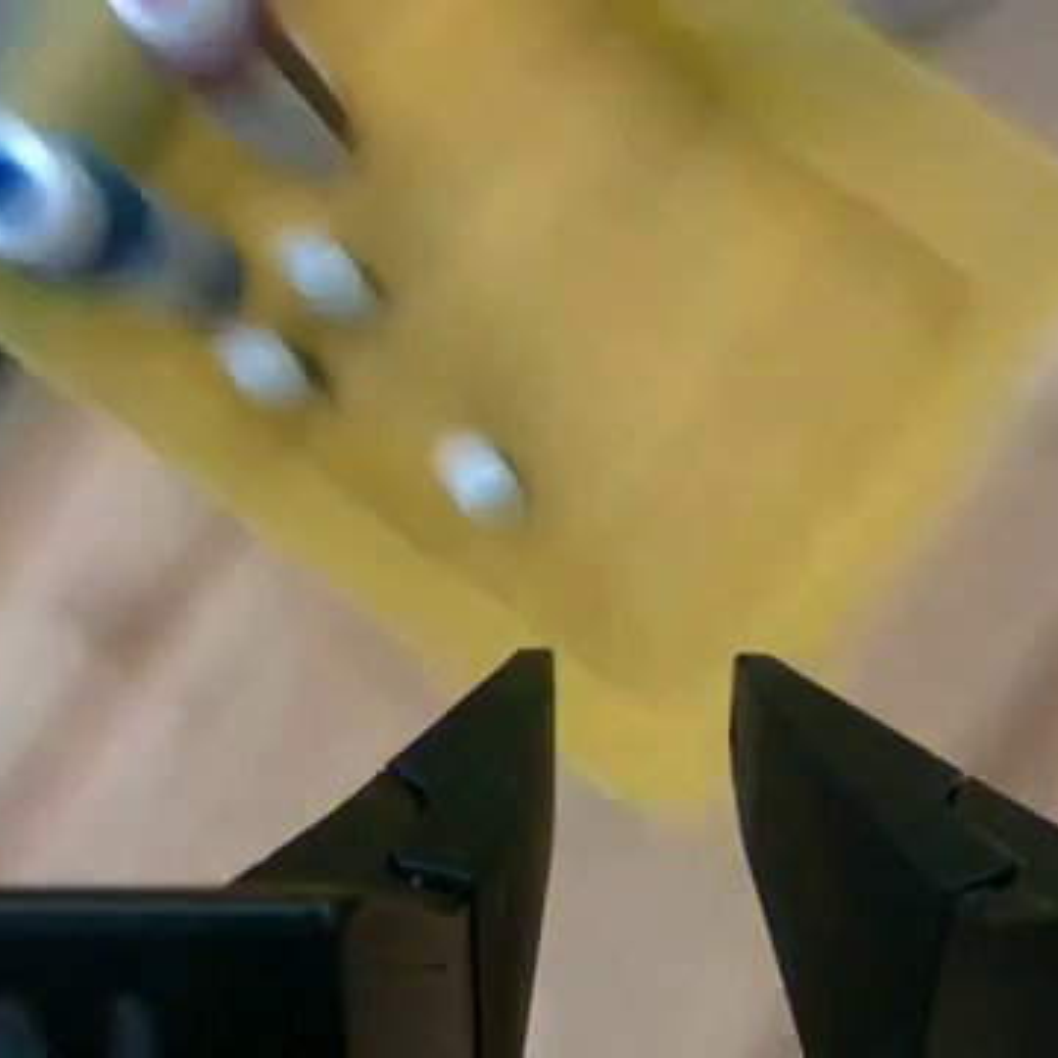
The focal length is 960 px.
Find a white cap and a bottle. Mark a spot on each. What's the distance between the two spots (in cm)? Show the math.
White cap: pixel (468, 465), depth ≈ 26.2 cm
Bottle: pixel (57, 216), depth ≈ 21.0 cm
Difference in the image plane ≈ 10.0 cm
Depth difference = 26.2 - 21.0 = 5.2 cm
Total distance = √(difference in the image plane² + depth difference²) = √(10.0² + 5.2²) = 11.3 cm
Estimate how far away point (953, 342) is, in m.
0.29
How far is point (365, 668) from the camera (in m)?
0.30
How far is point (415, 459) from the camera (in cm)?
29.9
